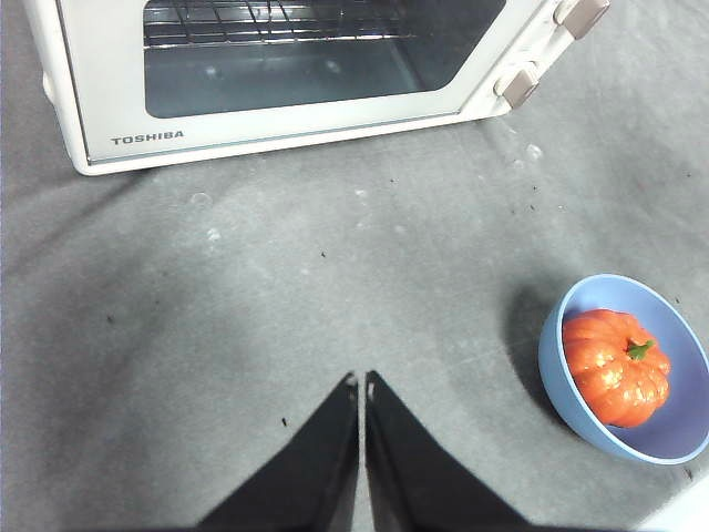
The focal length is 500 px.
Prompt: Distance from the end of the fingers to the bowl at 676,444, please.
A. 25.8 inches
B. 12.7 inches
Response: B

Prompt: Up or down from the gripper's aim in the wrist cam: how far to the steamer at 278,116?
A. down by 1.8 inches
B. up by 1.8 inches
Response: B

Prompt: Teleop check — nudging the hand 5 inches forward, would it still be short of the steamer at 278,116?
A. Yes
B. No
Response: A

Prompt: Lateral shift needed to align the end effector with the pumpkin at 615,367?
A. left by 6.7 inches
B. right by 6.7 inches
Response: B

Prompt: Left or right: which way must the jaws travel to line up with the steamer at 278,116?
A. left
B. right
Response: A

Prompt: How much does the wrist need to advance for the fingertips to be even with the pumpkin at 615,367?
A. 13.0 inches
B. 2.7 inches
C. 4.5 inches
D. 7.7 inches
Response: D

